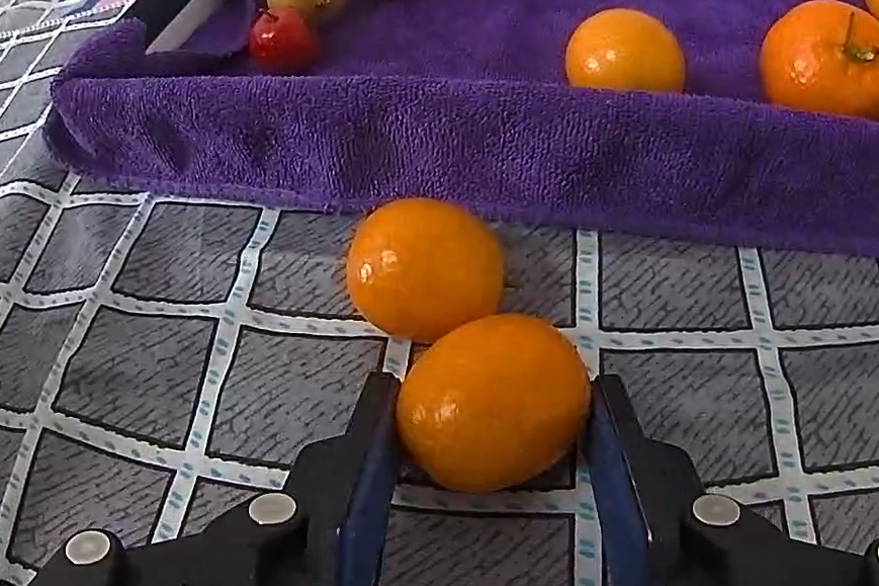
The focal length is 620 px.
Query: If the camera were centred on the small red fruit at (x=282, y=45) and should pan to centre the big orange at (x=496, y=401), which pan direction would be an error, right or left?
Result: Left
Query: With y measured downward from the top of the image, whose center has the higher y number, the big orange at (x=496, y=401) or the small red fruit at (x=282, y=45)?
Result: The big orange
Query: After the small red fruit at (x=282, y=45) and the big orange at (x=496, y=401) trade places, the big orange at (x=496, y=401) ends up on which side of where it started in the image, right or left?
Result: Left
